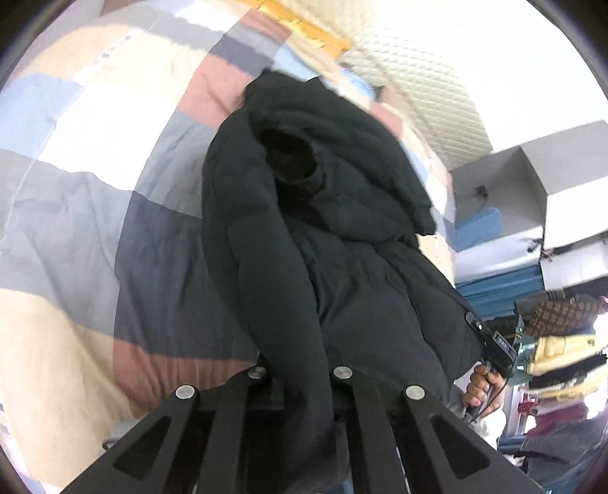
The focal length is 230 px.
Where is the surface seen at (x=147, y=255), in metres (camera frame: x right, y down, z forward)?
(-0.164, -0.009, 0.212)

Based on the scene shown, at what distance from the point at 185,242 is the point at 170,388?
165mm

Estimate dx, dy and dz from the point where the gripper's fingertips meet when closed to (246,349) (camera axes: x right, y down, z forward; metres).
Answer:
(-0.065, 0.069, 0.136)

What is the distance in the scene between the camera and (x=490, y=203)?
4.220 feet

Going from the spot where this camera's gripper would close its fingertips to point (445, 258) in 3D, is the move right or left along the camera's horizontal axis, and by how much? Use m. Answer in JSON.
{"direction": "right", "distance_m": 0.670}

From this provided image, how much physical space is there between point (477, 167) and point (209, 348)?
178.4cm

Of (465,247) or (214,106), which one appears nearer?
(214,106)

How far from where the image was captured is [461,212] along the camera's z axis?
146.6 cm

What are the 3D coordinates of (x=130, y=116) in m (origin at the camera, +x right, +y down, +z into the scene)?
(-0.233, -0.203, 0.207)

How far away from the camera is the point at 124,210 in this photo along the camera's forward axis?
0.199 m

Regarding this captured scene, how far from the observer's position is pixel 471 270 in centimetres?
164.6

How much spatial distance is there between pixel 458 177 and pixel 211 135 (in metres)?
1.659

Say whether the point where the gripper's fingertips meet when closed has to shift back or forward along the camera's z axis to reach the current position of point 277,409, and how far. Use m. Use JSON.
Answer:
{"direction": "back", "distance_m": 0.061}

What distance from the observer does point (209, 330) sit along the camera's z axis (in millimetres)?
242

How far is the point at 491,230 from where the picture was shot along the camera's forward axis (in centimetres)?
111.5

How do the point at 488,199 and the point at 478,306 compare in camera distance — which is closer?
the point at 488,199

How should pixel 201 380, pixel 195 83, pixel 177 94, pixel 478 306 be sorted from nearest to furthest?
pixel 201 380, pixel 177 94, pixel 195 83, pixel 478 306

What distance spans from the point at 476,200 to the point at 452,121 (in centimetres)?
75.1

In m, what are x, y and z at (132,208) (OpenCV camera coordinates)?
(-0.187, -0.062, 0.206)

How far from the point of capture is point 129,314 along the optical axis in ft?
0.614

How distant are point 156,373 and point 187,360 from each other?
0.039 metres

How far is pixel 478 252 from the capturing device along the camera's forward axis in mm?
1380

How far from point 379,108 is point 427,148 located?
12.99 inches

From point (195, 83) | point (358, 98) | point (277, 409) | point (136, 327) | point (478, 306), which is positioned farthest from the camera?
point (478, 306)

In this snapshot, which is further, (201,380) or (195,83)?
(195,83)

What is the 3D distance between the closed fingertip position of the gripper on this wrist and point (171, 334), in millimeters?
164

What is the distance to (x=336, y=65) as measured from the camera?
61.3cm
